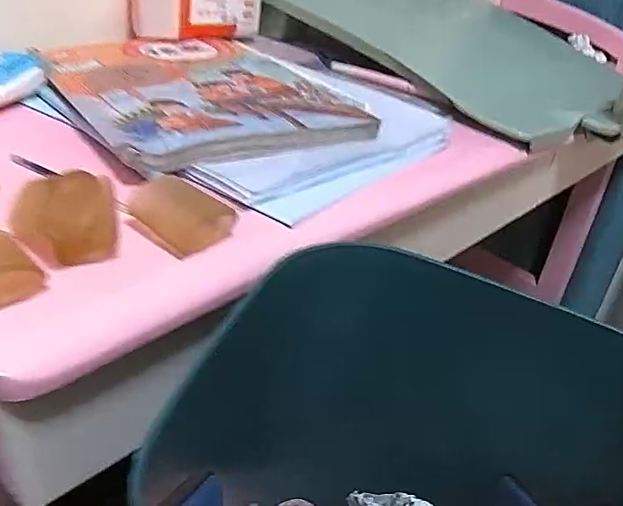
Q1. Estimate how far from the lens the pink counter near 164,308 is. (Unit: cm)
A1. 26 cm

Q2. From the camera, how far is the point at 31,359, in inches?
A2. 9 in

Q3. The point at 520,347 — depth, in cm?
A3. 32 cm

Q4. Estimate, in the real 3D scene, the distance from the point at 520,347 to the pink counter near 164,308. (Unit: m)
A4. 0.19 m

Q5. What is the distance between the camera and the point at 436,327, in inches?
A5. 13 in

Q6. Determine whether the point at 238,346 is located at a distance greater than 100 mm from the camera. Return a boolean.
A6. true

